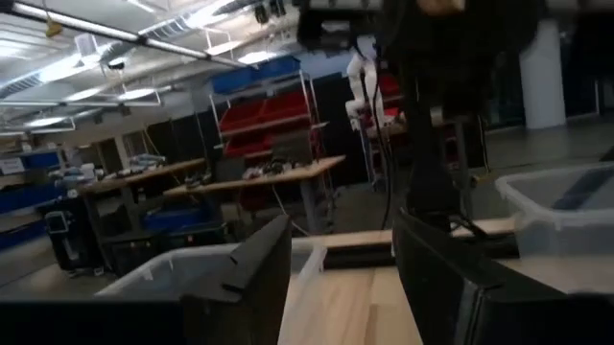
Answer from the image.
- What's the camera's distance to the surface at (34, 129)?
A) 15.5 m
B) 6.9 m
C) 4.6 m
D) 10.3 m
- C
- How far back from the surface at (348, 298) is the surface at (398, 128) along the optical axis?
A) 1.3 m
B) 1.8 m
- B
- From this vantage point, how far off is the surface at (24, 40)?
A) 2.0 m
B) 3.7 m
- B
- Of the surface at (267, 92) and the surface at (429, 248), is the latter farther from the camera?
A) Yes
B) No
- B
- Is the surface at (422, 39) more than 0.3 m from where the picture was taken?
A) Yes
B) No
- B
